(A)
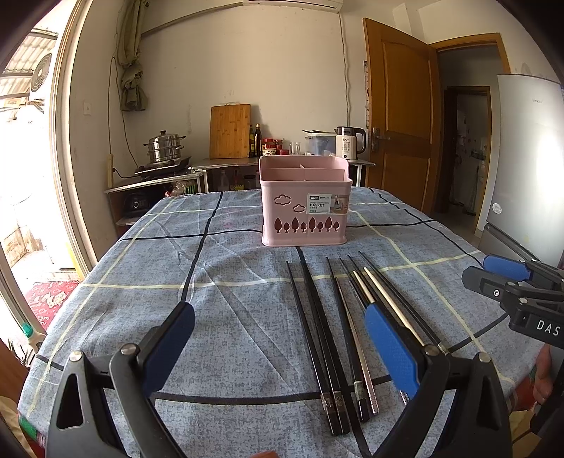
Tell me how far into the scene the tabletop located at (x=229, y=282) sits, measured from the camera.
The tabletop located at (x=229, y=282) sits about 27 centimetres away.
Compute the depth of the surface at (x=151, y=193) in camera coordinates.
128 centimetres.
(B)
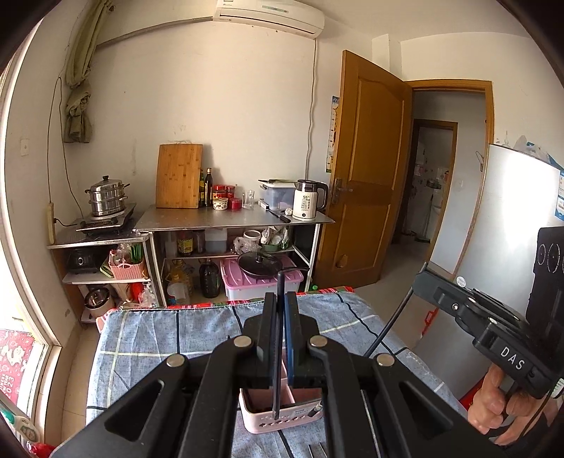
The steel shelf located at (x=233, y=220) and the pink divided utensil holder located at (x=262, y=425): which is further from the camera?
The steel shelf, by depth.
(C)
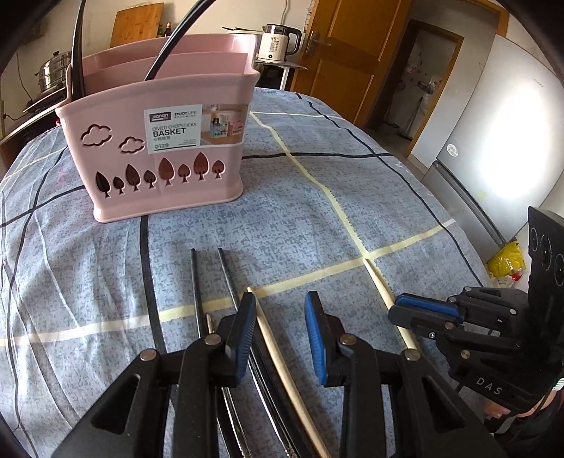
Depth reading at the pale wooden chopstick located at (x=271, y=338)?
Estimated at 12 centimetres.
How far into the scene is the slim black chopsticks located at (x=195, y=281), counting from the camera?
Somewhere near 13 centimetres.
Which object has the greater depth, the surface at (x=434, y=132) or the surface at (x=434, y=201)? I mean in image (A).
My answer is the surface at (x=434, y=201).
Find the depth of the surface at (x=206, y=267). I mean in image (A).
The surface at (x=206, y=267) sits about 29 centimetres away.
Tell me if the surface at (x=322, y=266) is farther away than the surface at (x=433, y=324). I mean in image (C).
yes
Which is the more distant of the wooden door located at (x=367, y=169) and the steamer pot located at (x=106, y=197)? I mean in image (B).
Looks like the wooden door.
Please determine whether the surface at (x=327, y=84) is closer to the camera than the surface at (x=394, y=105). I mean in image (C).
yes
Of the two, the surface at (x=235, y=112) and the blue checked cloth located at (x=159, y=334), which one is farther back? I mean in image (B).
That's the surface at (x=235, y=112).
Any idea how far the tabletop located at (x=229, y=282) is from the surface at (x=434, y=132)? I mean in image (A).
Just about 200 centimetres.
